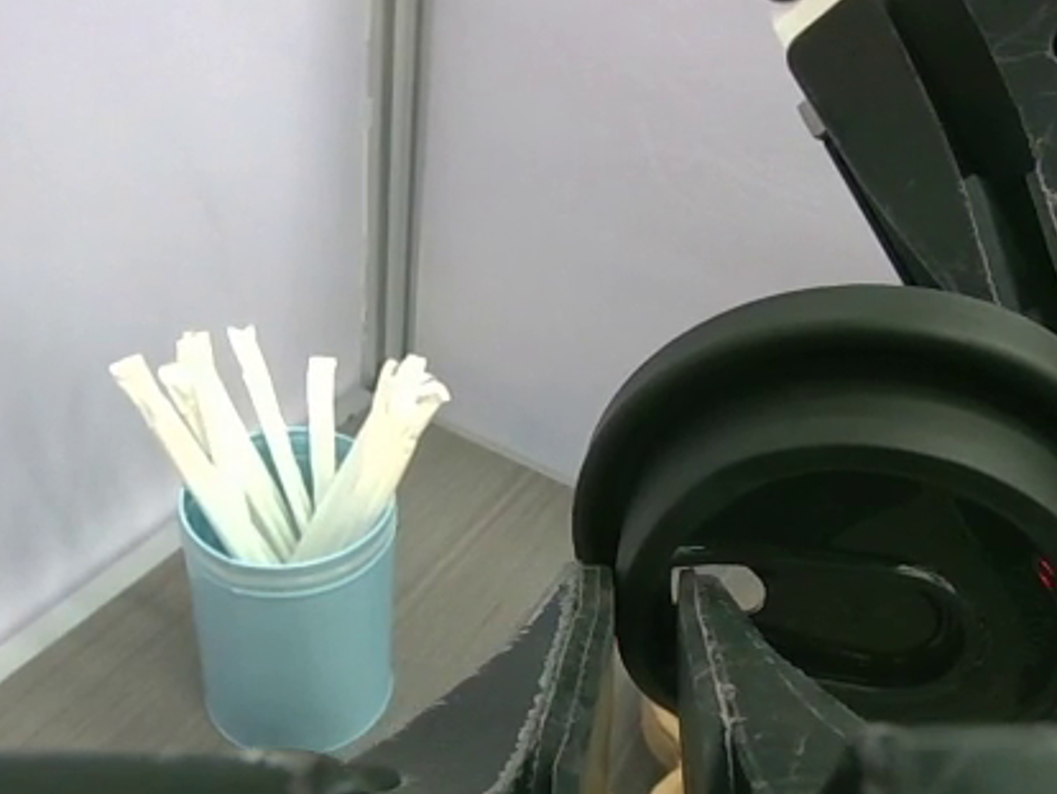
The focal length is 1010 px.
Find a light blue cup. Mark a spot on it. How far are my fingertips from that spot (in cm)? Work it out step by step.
Where the fingertips would meet: at (641, 593), depth ≈ 14.9 cm
Light blue cup: at (294, 642), depth ≈ 50.7 cm
Forward = object depth - fingertip depth = 50.7 - 14.9 = 35.8 cm
Right of the fingertips ≈ -18.4 cm
Down from the fingertips ≈ 6.9 cm
Distance = √(forward² + right² + down²) = √(35.8² + (-18.4)² + 6.9²) = 40.8 cm
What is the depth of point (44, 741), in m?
0.541
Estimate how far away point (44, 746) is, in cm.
53.8
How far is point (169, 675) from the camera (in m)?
0.588
